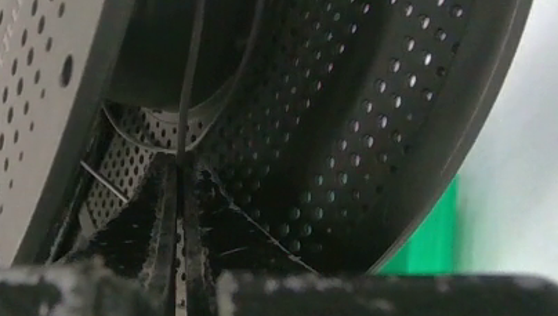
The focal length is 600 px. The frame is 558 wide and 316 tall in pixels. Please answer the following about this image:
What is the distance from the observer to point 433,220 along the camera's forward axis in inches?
19.22

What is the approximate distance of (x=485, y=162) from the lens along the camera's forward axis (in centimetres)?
52.9

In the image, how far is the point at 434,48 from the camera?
0.334 feet

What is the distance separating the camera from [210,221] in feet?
0.328

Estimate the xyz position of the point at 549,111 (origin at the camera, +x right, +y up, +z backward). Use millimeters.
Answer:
(206, 38, -496)

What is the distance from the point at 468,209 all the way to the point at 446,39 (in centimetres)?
44.3

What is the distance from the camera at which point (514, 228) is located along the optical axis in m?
0.472

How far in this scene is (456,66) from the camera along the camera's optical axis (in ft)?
0.326

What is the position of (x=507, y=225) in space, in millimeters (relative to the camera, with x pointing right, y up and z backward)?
(167, -49, -479)

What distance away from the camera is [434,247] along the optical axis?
478 mm

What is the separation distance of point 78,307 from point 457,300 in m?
0.022

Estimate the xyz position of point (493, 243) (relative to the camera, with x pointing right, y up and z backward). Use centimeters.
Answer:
(15.8, -6.2, -48.3)

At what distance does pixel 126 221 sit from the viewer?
9.8 cm

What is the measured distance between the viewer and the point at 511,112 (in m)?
0.529

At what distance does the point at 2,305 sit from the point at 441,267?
46.5cm
